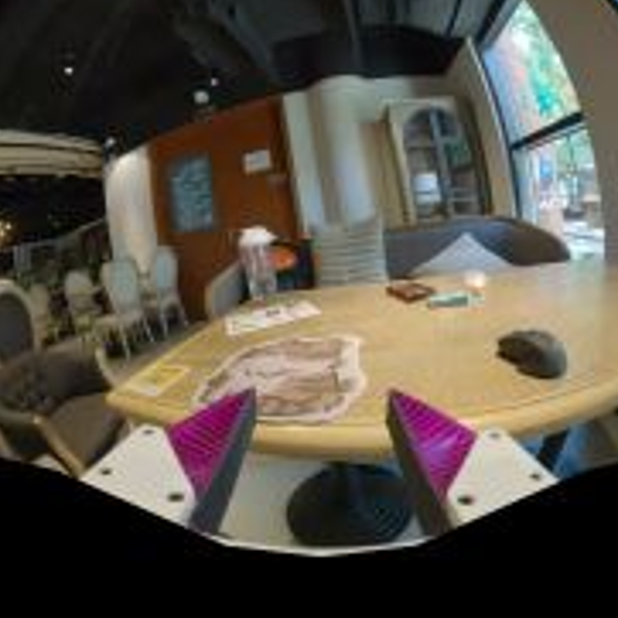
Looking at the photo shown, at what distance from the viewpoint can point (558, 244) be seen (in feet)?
3.486

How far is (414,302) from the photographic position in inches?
25.20

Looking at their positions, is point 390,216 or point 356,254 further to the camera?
point 390,216

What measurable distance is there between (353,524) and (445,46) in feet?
11.841

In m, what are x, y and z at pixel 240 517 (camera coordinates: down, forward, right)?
(0.820, 0.928, -0.273)

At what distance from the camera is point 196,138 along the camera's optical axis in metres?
2.944

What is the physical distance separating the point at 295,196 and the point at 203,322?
6.390 ft

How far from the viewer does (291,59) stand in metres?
2.190

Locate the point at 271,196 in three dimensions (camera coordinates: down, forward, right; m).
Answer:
(-1.232, 3.111, -0.422)

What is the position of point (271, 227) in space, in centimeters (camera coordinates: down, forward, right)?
(-90.8, 323.1, -42.4)

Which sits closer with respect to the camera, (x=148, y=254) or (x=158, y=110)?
(x=158, y=110)

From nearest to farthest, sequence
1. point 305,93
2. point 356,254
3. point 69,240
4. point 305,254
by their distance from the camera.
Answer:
point 356,254 → point 305,254 → point 305,93 → point 69,240

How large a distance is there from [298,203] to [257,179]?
0.561 m

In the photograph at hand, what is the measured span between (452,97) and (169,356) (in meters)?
2.974

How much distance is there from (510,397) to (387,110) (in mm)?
2760

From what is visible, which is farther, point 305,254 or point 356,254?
point 305,254

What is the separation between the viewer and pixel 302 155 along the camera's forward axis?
284.5 centimetres

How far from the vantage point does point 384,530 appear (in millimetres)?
793

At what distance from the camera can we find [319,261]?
170.8 centimetres

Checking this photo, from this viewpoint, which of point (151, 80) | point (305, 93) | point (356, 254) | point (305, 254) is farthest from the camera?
point (305, 93)

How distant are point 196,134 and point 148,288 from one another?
76.59 inches

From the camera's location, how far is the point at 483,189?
2314 millimetres

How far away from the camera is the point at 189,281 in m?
3.588
